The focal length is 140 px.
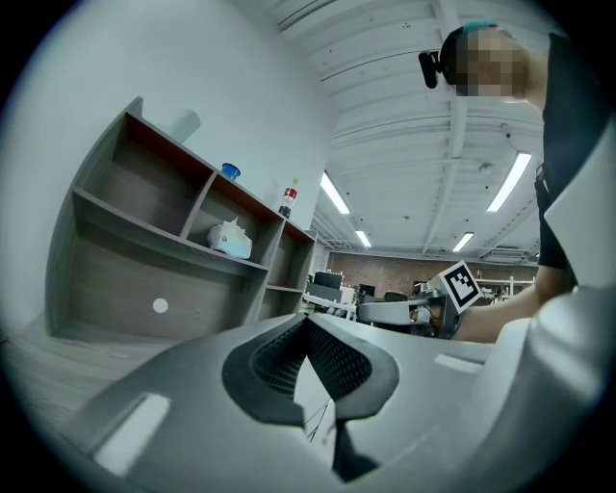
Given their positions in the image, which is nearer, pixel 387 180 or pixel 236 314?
pixel 236 314

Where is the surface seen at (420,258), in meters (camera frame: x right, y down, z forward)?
(3.758, 0.470, 4.130)

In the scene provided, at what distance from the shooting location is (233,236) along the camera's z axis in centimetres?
44.4

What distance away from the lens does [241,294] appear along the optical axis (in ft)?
1.87

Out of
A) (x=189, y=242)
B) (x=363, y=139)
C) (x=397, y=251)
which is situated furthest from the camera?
(x=397, y=251)

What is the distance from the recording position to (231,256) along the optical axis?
1.341 feet

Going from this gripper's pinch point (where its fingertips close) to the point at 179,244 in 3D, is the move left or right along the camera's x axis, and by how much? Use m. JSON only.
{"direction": "left", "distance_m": 0.357}

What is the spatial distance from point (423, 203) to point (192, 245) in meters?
3.41

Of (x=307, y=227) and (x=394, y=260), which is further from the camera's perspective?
(x=394, y=260)

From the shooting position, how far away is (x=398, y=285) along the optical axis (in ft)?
13.91

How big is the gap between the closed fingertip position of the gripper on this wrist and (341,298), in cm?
271.5

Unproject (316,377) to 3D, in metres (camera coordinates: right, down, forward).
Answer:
(0.030, 0.466, 0.400)

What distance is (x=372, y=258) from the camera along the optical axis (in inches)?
194.51

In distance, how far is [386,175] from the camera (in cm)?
211.6

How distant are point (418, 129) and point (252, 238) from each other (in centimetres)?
215.2

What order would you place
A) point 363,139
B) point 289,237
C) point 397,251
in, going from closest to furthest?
point 289,237
point 363,139
point 397,251

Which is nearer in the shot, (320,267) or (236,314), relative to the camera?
(236,314)

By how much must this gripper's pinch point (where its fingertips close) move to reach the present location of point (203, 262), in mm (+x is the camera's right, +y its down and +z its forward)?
(-369, 9, 331)

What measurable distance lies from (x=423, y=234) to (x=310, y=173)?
4.03 metres

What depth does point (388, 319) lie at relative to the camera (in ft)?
0.59

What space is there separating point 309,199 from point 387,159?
1.75 metres

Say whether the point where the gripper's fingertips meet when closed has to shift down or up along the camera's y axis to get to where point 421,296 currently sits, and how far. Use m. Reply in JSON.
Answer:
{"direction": "down", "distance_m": 0.036}

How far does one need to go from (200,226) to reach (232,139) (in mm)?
384

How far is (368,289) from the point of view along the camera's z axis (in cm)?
462.3

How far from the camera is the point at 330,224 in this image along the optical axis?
14.300ft

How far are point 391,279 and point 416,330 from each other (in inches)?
200.97

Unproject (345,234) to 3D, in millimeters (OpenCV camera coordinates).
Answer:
(1266, -340, 4799)
